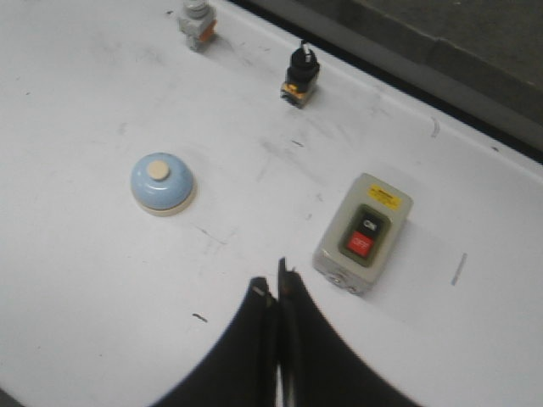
(1) Give me the range from the camera to the spot at pixel column 475, row 355. I need it in cm. Answer in JSON.
Solution: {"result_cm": 38.8}
(2) For this image, determine the depth of the spot at pixel column 205, row 69. I need it in cm. Answer in JSON.
Solution: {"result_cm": 48.7}
(3) Depth estimate for the spot at pixel column 249, row 69, please. I need it in cm. Answer in JSON.
Solution: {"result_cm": 49.2}
(4) Which object, the spot at pixel column 107, row 279 or the spot at pixel column 145, row 97, has more distance to the camera? Answer in JSON.
Solution: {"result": "spot at pixel column 145, row 97"}
(5) From the camera, how far is the spot at pixel column 432, row 283, in cm? Answer in JSON.
Solution: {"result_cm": 41.1}
(6) Along the viewing direction, how far away is the spot at pixel column 398, row 267, in cm? Answer in JSON.
Solution: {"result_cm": 41.4}
